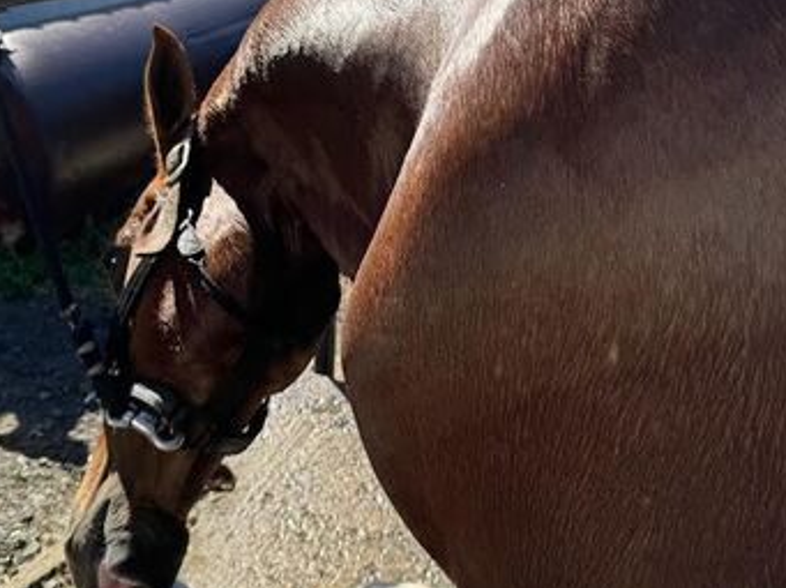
Could you tell me the width of the leather halter in meters? A rough figure will do.
0.2 meters
